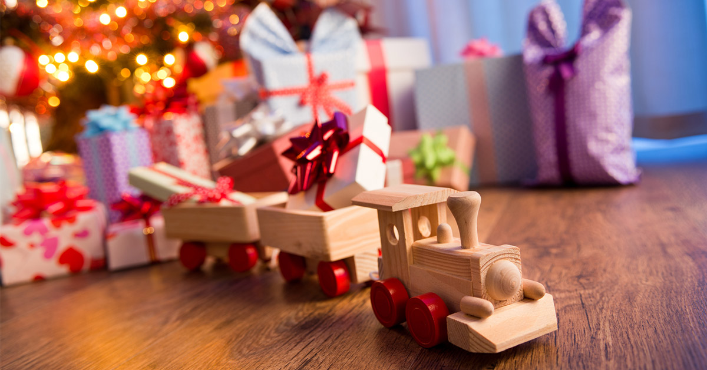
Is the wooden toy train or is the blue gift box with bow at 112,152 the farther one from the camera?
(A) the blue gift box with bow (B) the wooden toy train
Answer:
A
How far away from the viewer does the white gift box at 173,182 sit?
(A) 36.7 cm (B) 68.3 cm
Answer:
B
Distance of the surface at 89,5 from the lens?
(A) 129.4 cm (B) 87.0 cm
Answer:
B
